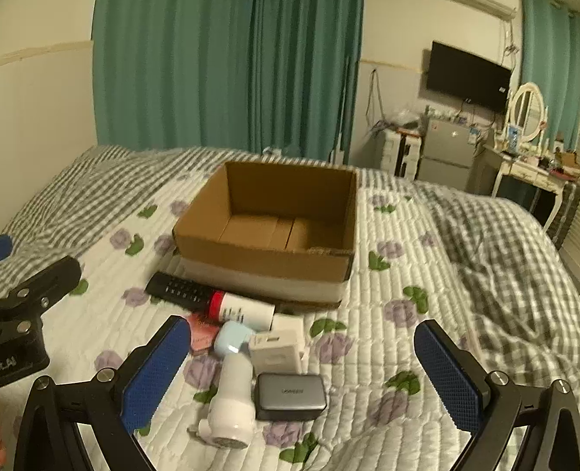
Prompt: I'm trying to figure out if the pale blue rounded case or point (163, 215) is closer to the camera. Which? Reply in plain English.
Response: Of point (163, 215) and the pale blue rounded case, the one nearer the lens is the pale blue rounded case.

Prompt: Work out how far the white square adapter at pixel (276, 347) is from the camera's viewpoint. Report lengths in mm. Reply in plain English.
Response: The white square adapter at pixel (276, 347) sits 247mm from the camera.

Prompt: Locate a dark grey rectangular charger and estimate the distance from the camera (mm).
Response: (288, 396), 220mm

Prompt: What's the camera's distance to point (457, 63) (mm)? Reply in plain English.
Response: Looking through the camera, point (457, 63) is about 1457mm away.

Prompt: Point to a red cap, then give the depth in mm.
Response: (215, 304), 301mm

